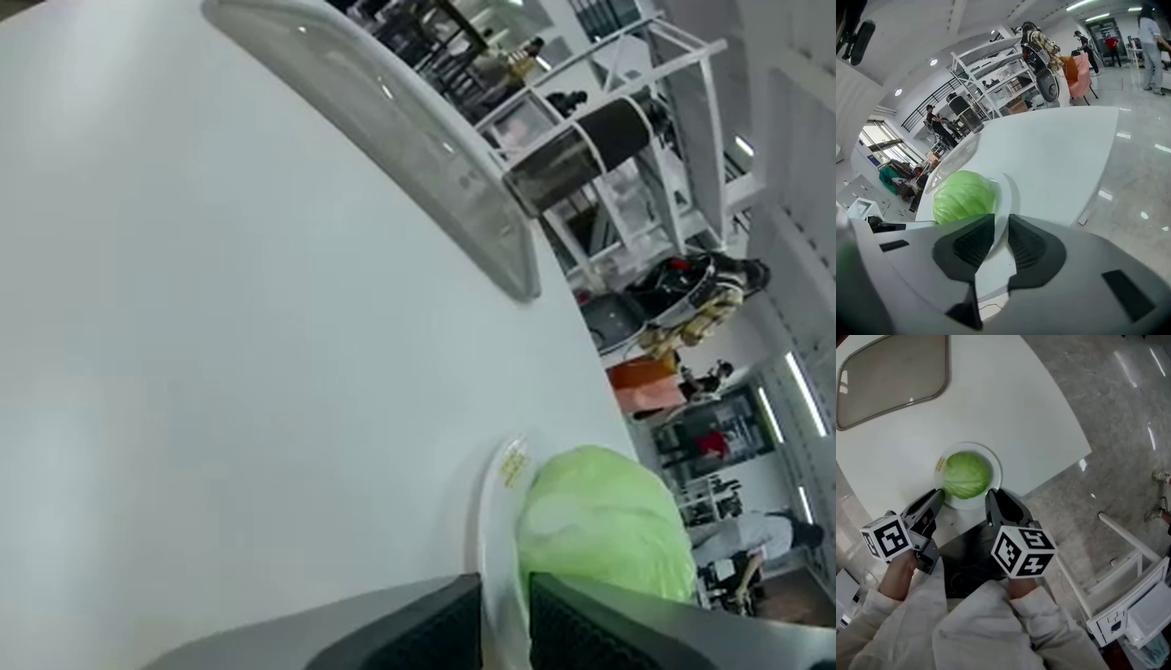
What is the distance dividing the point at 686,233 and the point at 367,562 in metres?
3.711

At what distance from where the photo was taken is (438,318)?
0.169 metres

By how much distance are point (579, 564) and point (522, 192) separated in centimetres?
48.1

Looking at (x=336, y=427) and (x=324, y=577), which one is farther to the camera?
(x=336, y=427)

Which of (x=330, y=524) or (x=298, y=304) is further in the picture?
(x=298, y=304)

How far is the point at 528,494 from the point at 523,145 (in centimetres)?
205.8

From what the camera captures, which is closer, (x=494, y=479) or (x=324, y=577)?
(x=324, y=577)

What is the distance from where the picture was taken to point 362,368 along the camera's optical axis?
11.7 centimetres

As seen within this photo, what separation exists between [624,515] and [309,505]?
0.118 metres

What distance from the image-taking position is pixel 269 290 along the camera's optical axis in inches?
4.28

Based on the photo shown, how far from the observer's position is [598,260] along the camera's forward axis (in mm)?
2884

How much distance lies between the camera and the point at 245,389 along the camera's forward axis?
0.086 meters

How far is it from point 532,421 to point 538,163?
0.408 meters

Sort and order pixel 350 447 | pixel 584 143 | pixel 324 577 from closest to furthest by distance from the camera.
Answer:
pixel 324 577
pixel 350 447
pixel 584 143

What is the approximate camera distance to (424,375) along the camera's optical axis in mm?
138

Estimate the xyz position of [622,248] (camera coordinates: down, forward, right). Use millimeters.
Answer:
(-940, 2745, 1899)

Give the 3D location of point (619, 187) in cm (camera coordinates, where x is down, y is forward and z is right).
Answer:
(-115.7, 204.1, 138.7)

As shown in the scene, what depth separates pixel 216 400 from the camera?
79mm

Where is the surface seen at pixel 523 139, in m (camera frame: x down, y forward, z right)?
(-1.173, 1.756, 0.552)

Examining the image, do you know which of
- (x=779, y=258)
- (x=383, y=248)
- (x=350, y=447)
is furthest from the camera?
(x=779, y=258)

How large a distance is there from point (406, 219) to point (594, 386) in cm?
27.7

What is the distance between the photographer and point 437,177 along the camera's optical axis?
26.7 centimetres

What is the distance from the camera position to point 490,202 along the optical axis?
0.354 m
